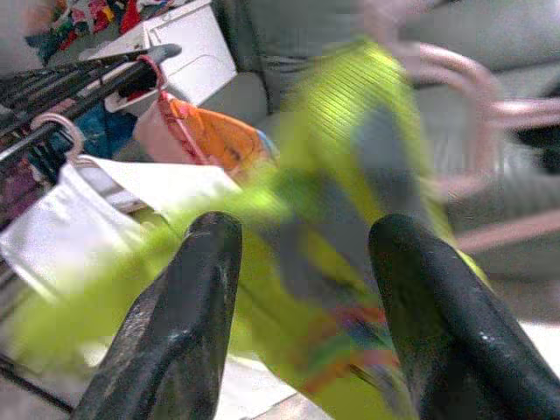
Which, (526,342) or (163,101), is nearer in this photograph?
(526,342)

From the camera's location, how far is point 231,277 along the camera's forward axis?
79mm

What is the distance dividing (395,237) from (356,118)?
1.21 inches

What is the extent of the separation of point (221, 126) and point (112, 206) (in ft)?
0.795

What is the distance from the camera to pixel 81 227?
1.894 feet

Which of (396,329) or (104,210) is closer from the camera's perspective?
(396,329)

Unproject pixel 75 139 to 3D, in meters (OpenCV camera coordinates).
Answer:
(-0.296, -0.100, 0.506)

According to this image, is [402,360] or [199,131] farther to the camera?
[199,131]

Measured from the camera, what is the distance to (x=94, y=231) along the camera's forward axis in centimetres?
58.3

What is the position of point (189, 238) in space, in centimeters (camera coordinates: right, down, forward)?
(-2.1, 0.6, 7.9)

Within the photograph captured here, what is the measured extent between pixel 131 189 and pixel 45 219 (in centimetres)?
14.8

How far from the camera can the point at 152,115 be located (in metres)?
0.690

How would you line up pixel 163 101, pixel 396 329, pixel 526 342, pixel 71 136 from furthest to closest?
pixel 163 101
pixel 71 136
pixel 396 329
pixel 526 342

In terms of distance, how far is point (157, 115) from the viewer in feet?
2.263

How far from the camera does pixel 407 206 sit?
10.3 cm

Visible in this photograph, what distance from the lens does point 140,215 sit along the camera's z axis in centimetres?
59.5

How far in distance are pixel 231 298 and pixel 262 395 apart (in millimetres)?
854

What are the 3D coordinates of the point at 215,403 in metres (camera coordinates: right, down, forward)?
(-0.014, 0.040, 0.073)

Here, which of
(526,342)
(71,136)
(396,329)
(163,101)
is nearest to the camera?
(526,342)

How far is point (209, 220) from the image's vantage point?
0.293ft

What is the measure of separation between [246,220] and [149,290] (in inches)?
1.90

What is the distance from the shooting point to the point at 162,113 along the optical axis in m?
0.684

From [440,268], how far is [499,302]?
1.1 cm
